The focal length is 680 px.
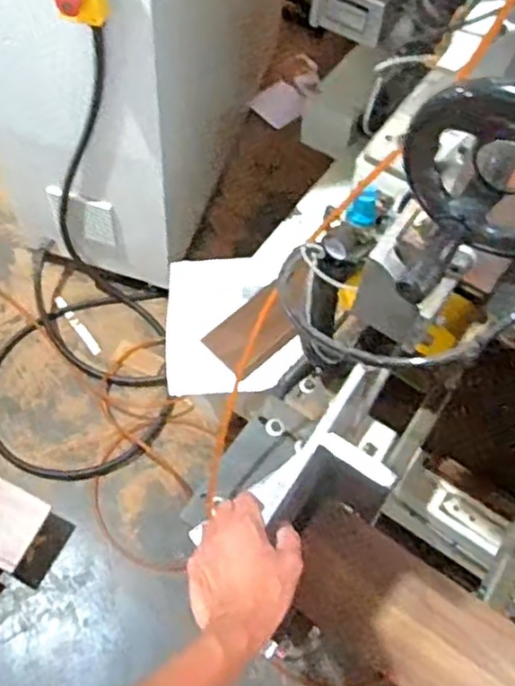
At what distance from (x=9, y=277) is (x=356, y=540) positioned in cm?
113.3

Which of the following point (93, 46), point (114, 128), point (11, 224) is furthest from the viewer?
point (11, 224)

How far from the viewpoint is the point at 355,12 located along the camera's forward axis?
1.168 meters

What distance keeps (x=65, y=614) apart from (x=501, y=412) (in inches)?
36.25

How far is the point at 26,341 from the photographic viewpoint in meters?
1.607

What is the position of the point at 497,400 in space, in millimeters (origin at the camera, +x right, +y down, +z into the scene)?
(426, 101, 1260)

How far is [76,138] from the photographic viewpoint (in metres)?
1.258

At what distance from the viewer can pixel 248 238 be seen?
182.9cm

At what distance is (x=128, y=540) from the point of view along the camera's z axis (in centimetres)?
144.5

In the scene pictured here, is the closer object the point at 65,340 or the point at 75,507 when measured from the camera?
the point at 75,507

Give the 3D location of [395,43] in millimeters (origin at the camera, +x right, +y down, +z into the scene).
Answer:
(238, -522, 1188)

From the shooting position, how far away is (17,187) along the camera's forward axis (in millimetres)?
1434

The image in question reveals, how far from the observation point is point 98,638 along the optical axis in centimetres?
135.8

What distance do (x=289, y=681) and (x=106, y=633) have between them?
0.367m

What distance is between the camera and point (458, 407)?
1.282 m

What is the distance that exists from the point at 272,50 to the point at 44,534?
59.50 inches

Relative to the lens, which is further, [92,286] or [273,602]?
[92,286]

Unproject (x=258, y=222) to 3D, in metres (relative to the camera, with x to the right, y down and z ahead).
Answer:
(0.001, -0.325, 1.837)

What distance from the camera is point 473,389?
127.1 centimetres

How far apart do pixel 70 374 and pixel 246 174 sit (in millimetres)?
696

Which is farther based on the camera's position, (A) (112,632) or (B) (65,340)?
(B) (65,340)

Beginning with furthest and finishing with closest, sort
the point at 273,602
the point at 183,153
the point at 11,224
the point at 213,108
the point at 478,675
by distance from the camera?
the point at 11,224 > the point at 213,108 > the point at 183,153 > the point at 478,675 > the point at 273,602

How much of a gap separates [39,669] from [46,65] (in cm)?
111.1
